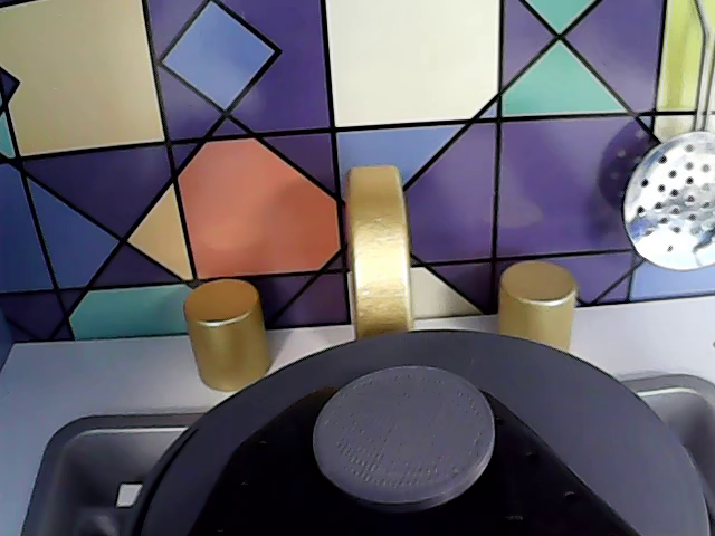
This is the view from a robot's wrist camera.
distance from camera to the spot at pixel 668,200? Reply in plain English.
The spot at pixel 668,200 lies at roughly 0.28 metres from the camera.
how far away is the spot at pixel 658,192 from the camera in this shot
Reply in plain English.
Along the camera's viewing axis, the spot at pixel 658,192 is 0.28 metres out.
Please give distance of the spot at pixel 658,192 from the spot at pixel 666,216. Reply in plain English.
Going straight from the spot at pixel 658,192 to the spot at pixel 666,216 covers 0.01 metres.
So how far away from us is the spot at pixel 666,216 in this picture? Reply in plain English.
From where the picture was taken, the spot at pixel 666,216 is about 0.28 metres away.
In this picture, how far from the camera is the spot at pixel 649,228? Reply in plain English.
The distance from the camera to the spot at pixel 649,228 is 0.28 metres.
